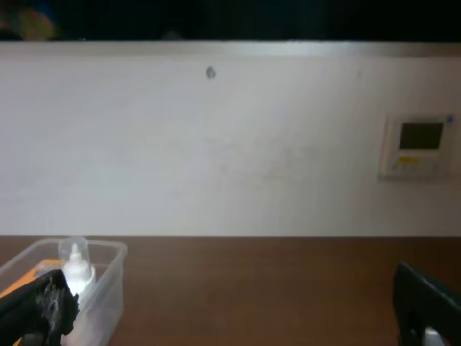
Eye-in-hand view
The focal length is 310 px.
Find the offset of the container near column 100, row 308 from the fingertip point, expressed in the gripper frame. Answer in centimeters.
left by 14, down by 22, forward by 19
